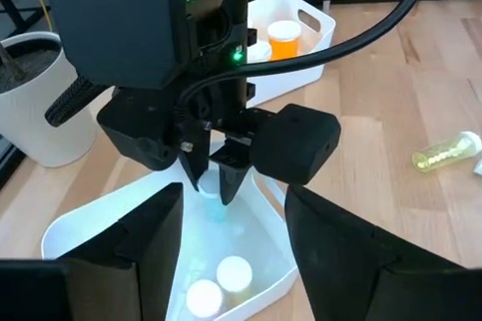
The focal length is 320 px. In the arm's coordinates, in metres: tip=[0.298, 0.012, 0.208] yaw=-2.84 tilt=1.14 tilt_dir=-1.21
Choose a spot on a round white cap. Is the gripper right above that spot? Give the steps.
Round white cap: pixel (205, 296)
Spot straight below the gripper: below the picture
Offset right in the picture ≈ -0.032 m
Offset up in the picture ≈ 0.026 m
Picture right, in the arm's axes = (cos(yaw), sin(yaw)) = (cos(-2.84), sin(-2.84)) = (-0.955, -0.297)
Picture up, in the arm's axes = (-sin(yaw), cos(yaw)) = (0.297, -0.955)
Move = offset right × picture right + offset up × picture up = -0.032 × (-0.955, -0.297) + 0.026 × (0.297, -0.955) = (0.038, -0.015) m
New position = tip + move = (0.298, 0.012) + (0.038, -0.015) = (0.336, -0.003) m
Length of the move = √(0.038² + (-0.015)²) = 0.041 m
Lined up (within 0.02 m)? 0.041 ≥ 0.02, so no
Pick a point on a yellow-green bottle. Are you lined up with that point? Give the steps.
Yellow-green bottle: pixel (459, 148)
Spot straight below the gripper: below the picture
Offset right in the picture ≈ 0.237 m
Offset up in the picture ≈ 0.177 m
Picture right, in the arm's axes = (cos(yaw), sin(yaw)) = (cos(-2.84), sin(-2.84)) = (-0.955, -0.297)
Picture up, in the arm's axes = (-sin(yaw), cos(yaw)) = (0.297, -0.955)
Move = offset right × picture right + offset up × picture up = 0.237 × (-0.955, -0.297) + 0.177 × (0.297, -0.955) = (-0.174, -0.239) m
New position = tip + move = (0.298, 0.012) + (-0.174, -0.239) = (0.124, -0.227) m
Length of the move = √((-0.174)² + (-0.239)²) = 0.296 m
Lined up (within 0.02 m)? 0.296 ≥ 0.02, so no
